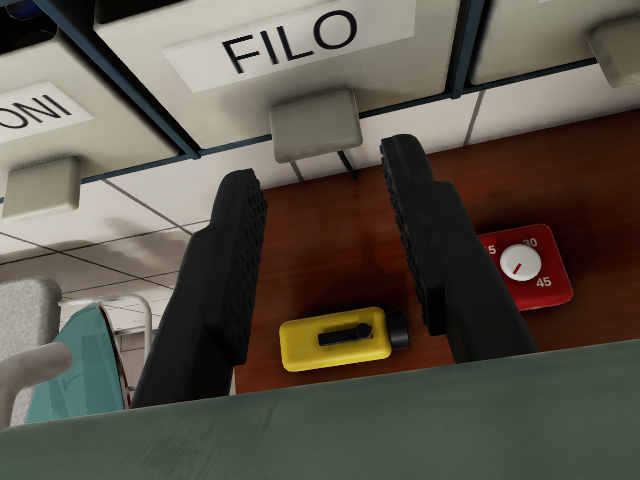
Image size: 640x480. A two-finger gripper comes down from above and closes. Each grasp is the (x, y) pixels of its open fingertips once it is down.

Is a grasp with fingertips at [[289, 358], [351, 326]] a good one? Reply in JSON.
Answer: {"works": false, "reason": "too_narrow"}

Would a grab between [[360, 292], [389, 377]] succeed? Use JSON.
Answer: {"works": true}

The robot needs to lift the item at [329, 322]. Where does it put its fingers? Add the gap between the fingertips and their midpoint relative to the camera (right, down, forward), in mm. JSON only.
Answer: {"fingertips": [[339, 304], [351, 375]], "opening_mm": 72, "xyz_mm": [26, 102, 392]}

